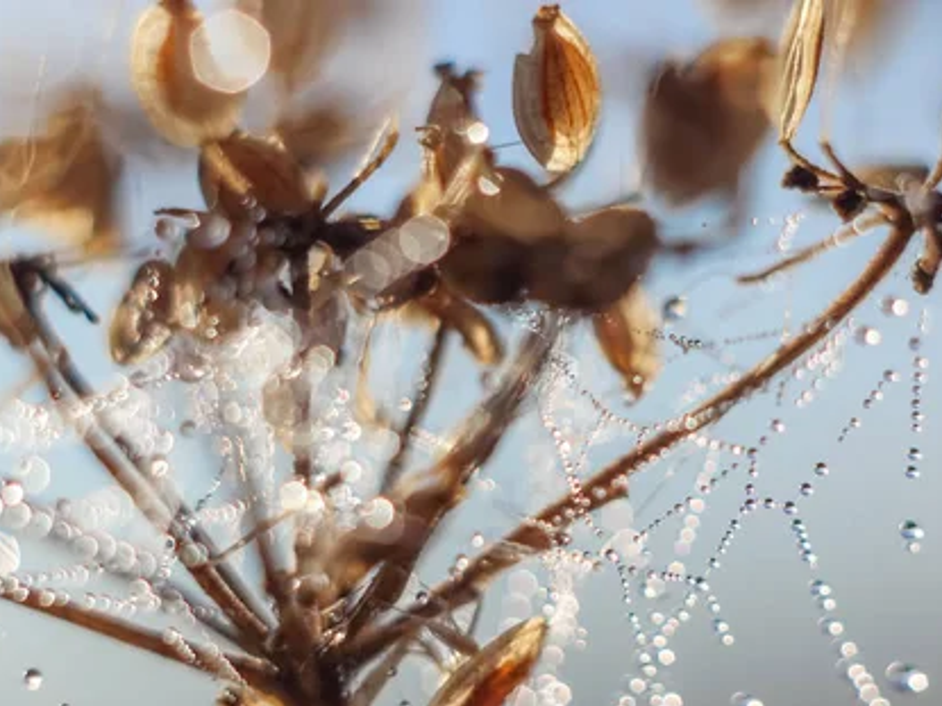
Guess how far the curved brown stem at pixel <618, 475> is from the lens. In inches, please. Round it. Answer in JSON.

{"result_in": 4}

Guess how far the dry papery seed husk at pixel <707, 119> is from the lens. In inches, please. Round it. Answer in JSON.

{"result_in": 4}

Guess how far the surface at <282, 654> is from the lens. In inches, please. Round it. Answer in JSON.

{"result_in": 4}

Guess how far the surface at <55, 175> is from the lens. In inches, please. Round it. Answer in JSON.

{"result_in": 4}

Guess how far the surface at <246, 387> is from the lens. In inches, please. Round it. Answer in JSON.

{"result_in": 4}

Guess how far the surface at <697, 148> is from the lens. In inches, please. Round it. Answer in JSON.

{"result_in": 4}

